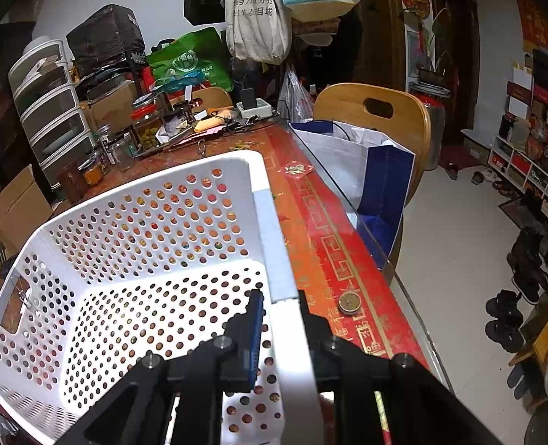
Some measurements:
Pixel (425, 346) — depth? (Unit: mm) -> 156 mm
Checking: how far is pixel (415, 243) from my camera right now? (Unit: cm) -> 121 cm
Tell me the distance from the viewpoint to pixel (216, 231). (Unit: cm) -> 23 cm
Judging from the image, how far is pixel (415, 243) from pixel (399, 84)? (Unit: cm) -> 143 cm
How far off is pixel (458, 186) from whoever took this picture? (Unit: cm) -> 157 cm
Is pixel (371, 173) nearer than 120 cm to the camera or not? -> yes
